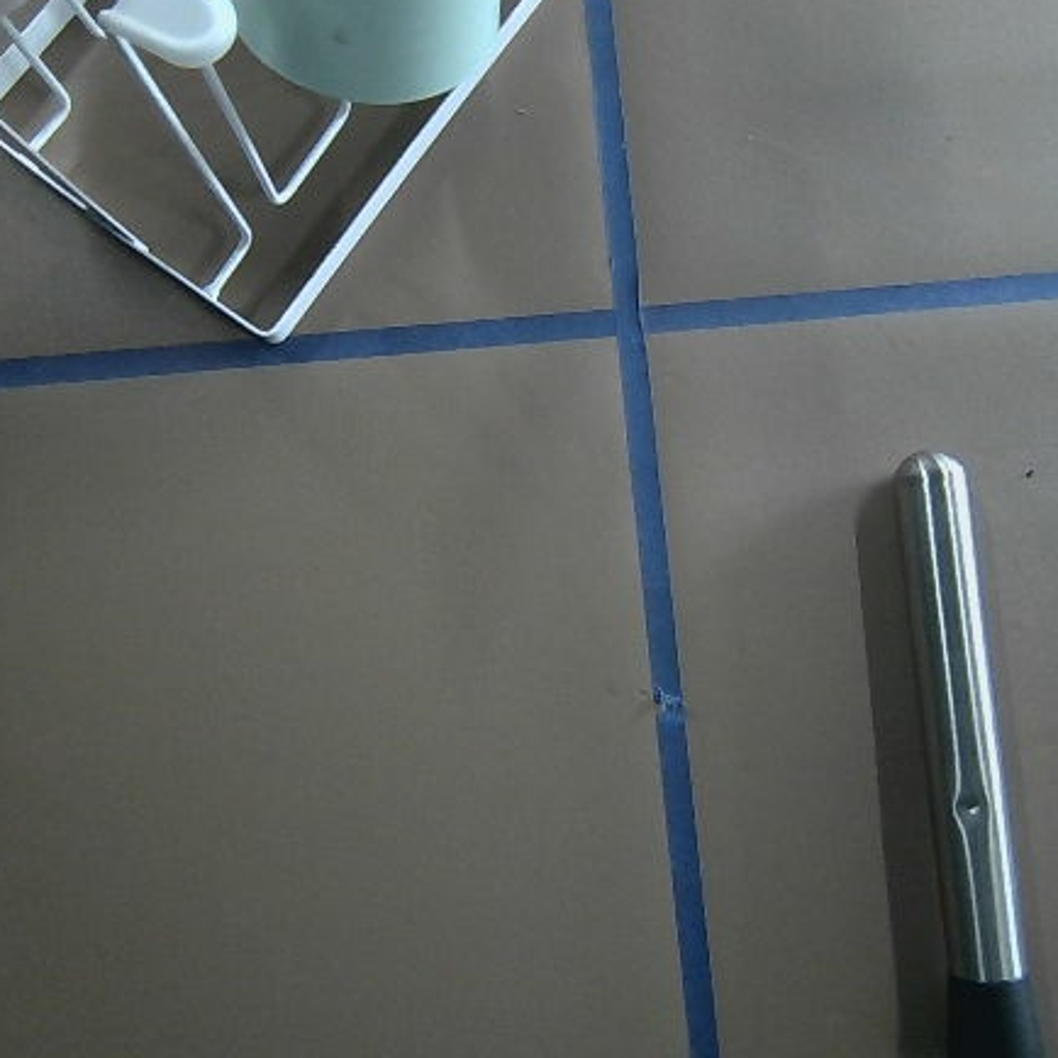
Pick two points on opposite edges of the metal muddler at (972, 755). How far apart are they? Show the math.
Real size ≈ 2.3 cm
Opposite edges: (928, 760), (1001, 753)
Apparent size = √((1001 − 928)² + (760 − 753)²) = 73 px
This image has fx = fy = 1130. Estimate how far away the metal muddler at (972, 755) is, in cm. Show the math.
Depth = focal length × real size / apparent size = 1130 × 2.3 / 73 = 35.6 cm
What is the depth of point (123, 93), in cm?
39.5
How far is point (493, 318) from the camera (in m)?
0.397
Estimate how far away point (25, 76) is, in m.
0.390
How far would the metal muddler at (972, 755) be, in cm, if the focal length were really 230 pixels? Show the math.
Depth = focal length × real size / apparent size = 230 × 2.3 / 73 = 7.2 cm
